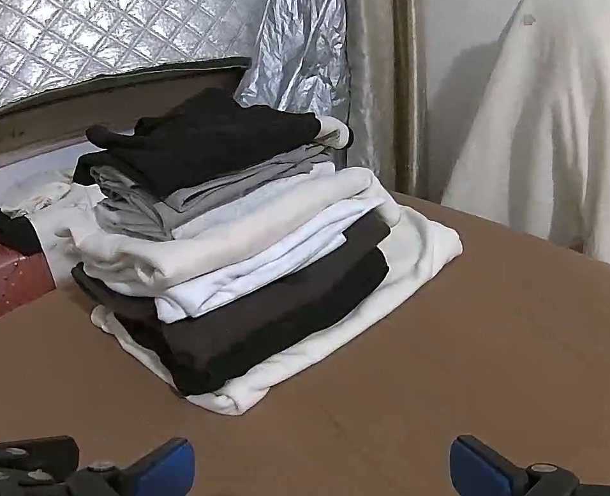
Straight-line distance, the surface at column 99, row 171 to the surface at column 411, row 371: 40.5 centimetres.
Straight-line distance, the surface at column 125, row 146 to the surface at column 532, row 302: 55.3 centimetres.
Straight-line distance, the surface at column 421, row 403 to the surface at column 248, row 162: 29.8 centimetres.
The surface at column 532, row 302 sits 61.4 centimetres from the camera.
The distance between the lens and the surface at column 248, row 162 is 47.9 centimetres.
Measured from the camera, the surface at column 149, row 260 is 42.1 centimetres away.
